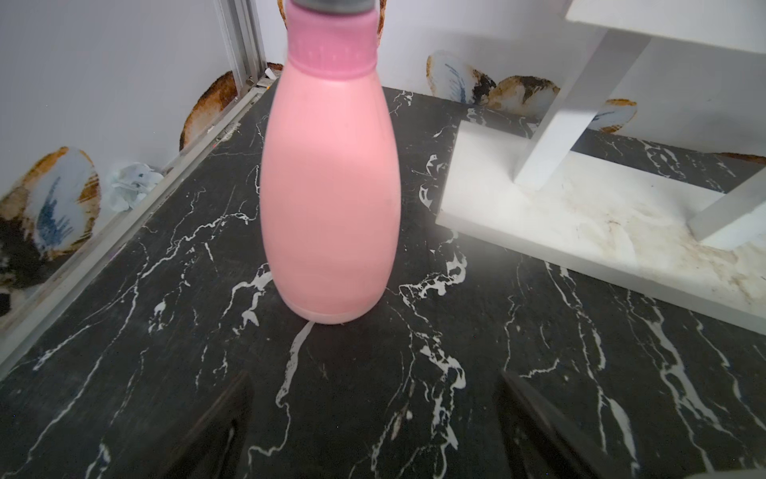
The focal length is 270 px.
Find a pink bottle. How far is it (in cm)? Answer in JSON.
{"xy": [329, 187], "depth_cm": 9.6}
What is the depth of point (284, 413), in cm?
14.3
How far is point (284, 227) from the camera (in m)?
0.11
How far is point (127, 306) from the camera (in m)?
0.17
